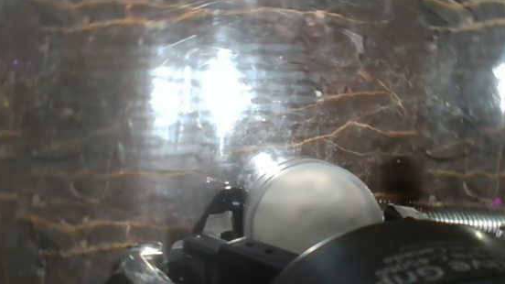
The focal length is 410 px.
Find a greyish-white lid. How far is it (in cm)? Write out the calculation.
Position in the image: (313, 203)
Edges: (245, 227), (360, 180)
Size in pixels = √((360 - 245)² + (227 - 180)²) = 124 px
Physical size ≈ 6.0 cm
Distance from the camera = focal length · physical size / size in pixels = 410 · 6.0 / 124 = 19.8 cm
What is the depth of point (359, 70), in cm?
27.8
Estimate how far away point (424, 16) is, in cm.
28.1
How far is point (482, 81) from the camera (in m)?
0.28
